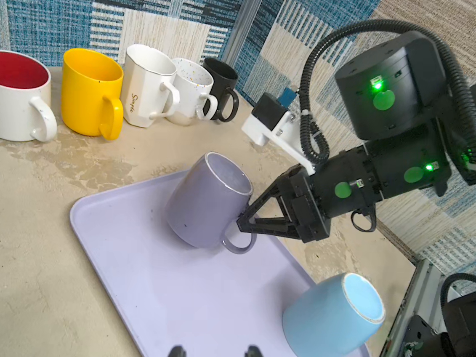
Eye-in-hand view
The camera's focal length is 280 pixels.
Operator: Seen from the wrist camera, is moving the pale white mug seen at column 196, row 97 toward the light blue mug seen at column 336, row 315 a move to the right or to the left?
Robot: right
Operator: When the handle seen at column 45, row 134 is moved to the lilac tray seen at column 207, row 301, is the motion up or down in the image?
Robot: down
Operator: Depth from the camera, the light blue mug seen at column 336, row 315 as reference: is the pale white mug seen at column 196, row 97 farther or closer?
Robot: farther
